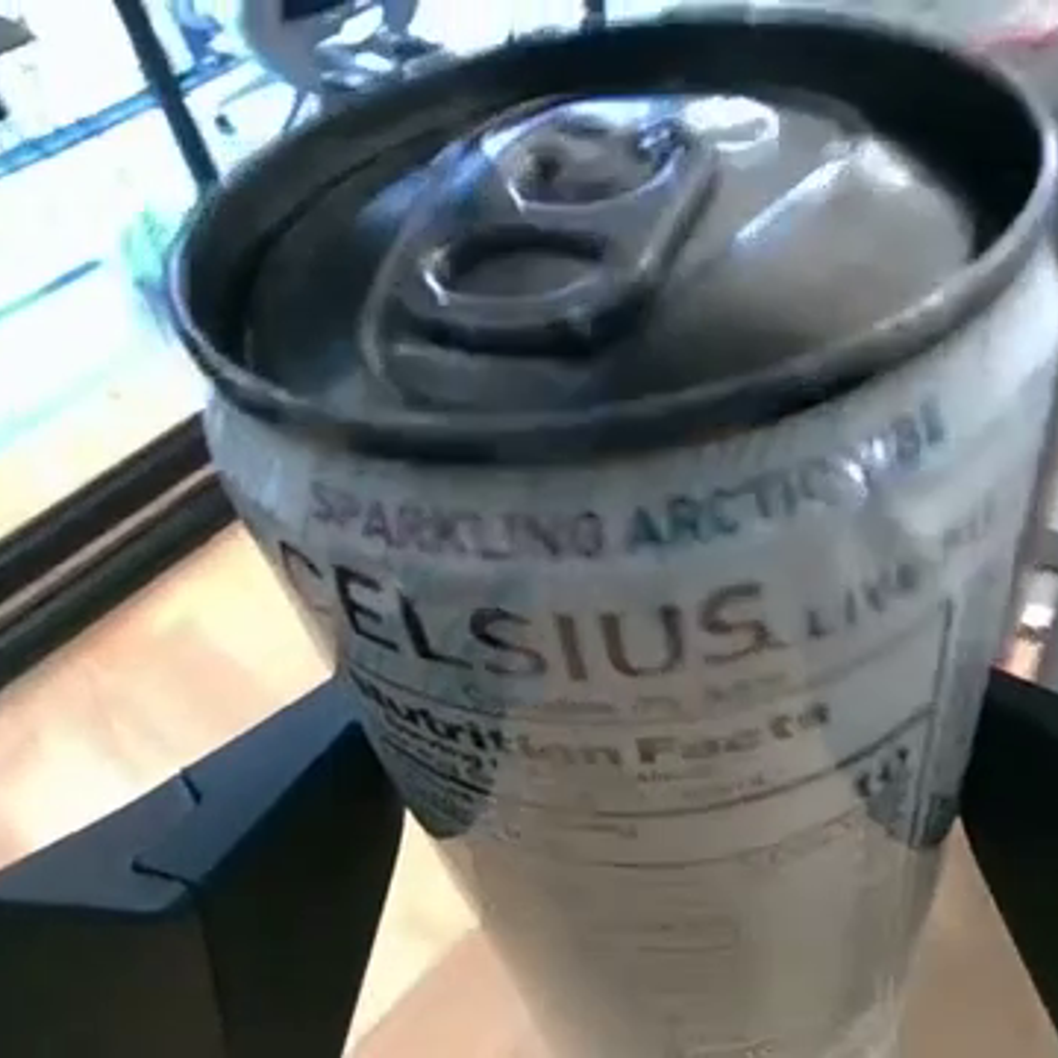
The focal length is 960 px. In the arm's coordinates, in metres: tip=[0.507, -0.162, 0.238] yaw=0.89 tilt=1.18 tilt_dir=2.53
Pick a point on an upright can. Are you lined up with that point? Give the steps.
Upright can: pixel (636, 442)
Where the gripper would land if lowered vertically: (701, 690)
Error right in the picture: about 0.000 m
Error up in the picture: about -0.029 m (as if seen from straight overhead; perspective puts the point's pixel above the landing spot)
Picture right, in the arm's axes = (cos(yaw), sin(yaw)) = (cos(0.89), sin(0.89)) = (0.629, 0.777)
Picture up, in the arm's axes = (-sin(yaw), cos(yaw)) = (-0.777, 0.629)
Move = error right * picture right + error up * picture up = 0.000 * (0.629, 0.777) + (-0.029) * (-0.777, 0.629) = (0.023, -0.018) m
Target = tip + move = (0.507, -0.162) + (0.023, -0.018) = (0.530, -0.180) m
Distance to move = sqrt(0.023^2 + (-0.018)^2) = 0.029 m
Lined up (within 0.02 m)? 0.029 >= 0.02, so no
